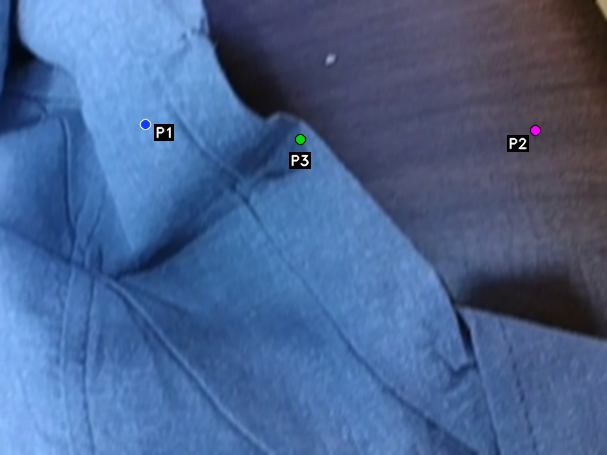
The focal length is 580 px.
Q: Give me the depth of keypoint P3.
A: 0.141 metres.
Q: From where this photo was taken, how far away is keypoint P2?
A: 0.128 metres.
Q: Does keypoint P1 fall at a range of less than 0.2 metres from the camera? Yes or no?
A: Yes.
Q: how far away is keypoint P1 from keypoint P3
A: 0.038 metres.
